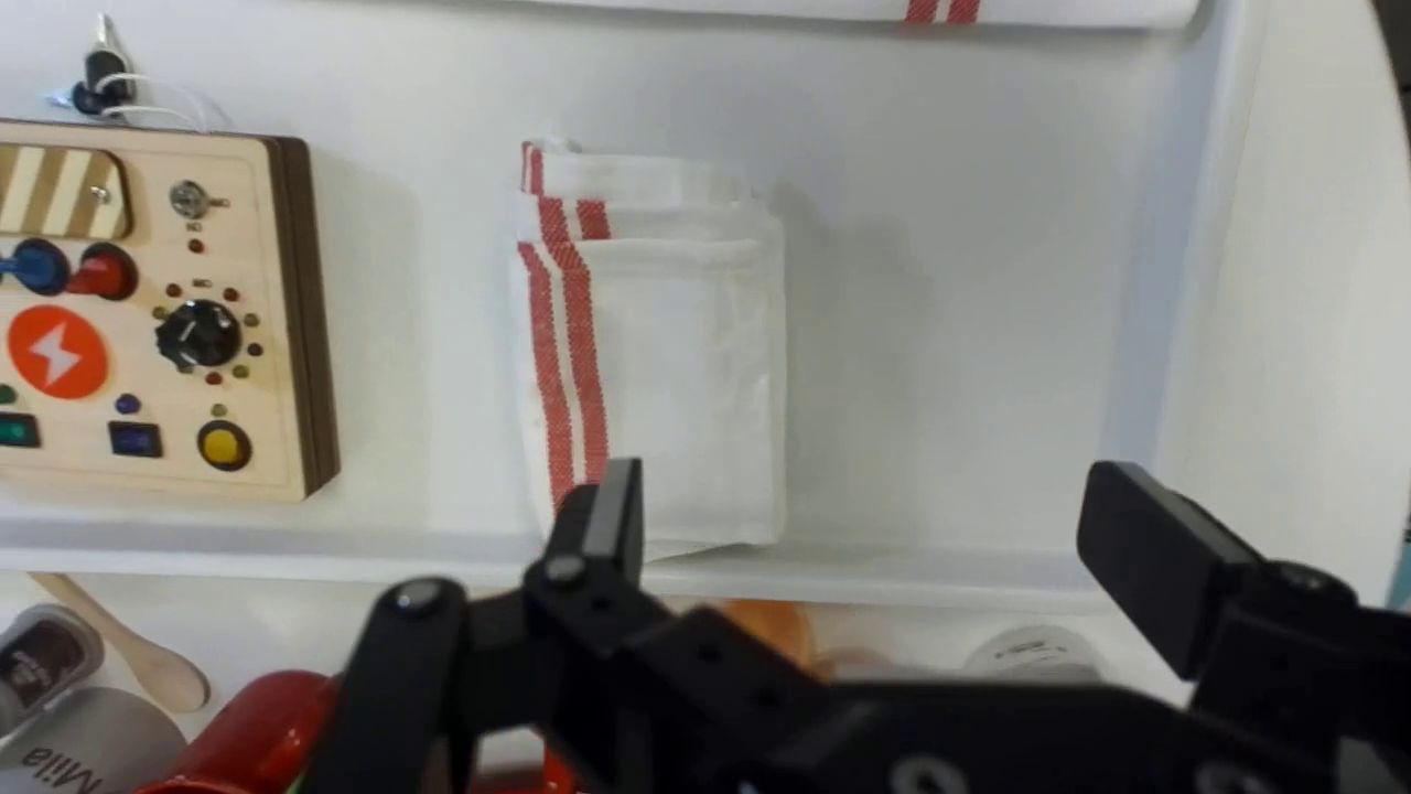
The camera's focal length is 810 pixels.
> Exceeds 20 cm in width: the white towel near (648, 310)?
no
> How far back from the lens is the white towel near (648, 310), in centimeters? Roughly is fine.
30 cm
